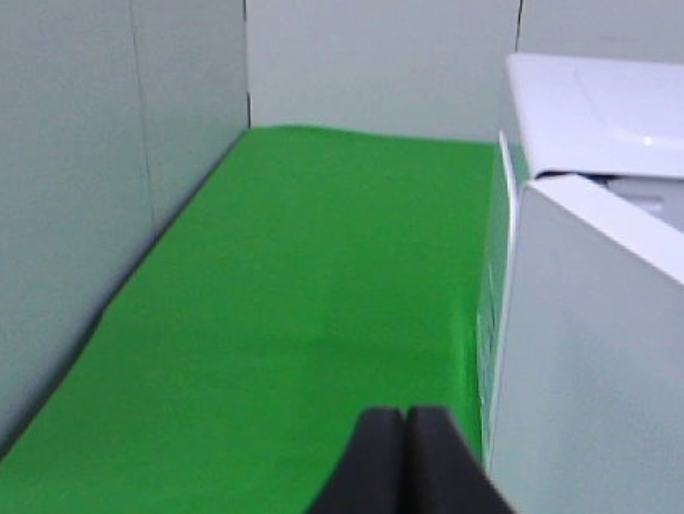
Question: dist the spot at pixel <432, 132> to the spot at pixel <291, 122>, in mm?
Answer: approximately 191 mm

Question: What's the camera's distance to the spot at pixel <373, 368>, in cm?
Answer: approximately 65.7 cm

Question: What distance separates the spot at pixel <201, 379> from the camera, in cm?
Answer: approximately 65.8 cm

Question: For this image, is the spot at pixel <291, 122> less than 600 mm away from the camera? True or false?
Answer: false

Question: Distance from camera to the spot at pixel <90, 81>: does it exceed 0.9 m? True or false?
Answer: false

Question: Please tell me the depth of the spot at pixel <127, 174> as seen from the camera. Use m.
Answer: approximately 0.765 m

